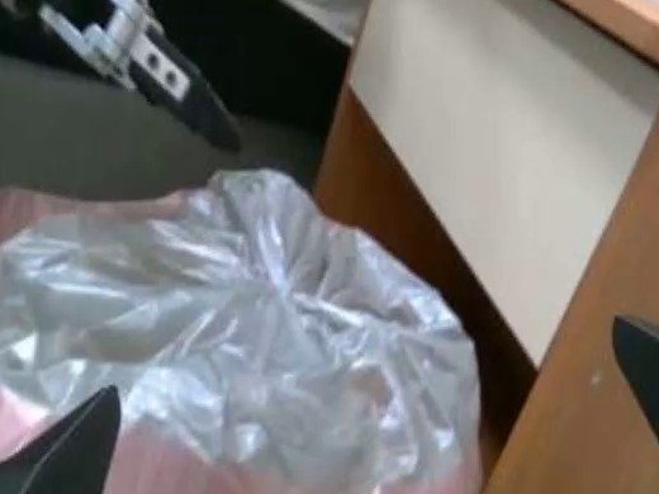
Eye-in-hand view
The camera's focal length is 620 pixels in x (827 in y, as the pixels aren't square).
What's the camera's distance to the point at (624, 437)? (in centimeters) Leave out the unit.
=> 42.0
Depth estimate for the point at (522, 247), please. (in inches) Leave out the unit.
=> 16.0
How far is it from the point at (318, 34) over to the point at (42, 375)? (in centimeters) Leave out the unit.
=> 55.6
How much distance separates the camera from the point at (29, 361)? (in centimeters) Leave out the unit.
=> 23.5
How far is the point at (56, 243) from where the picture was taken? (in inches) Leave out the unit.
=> 11.2
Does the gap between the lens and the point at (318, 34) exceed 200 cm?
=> no
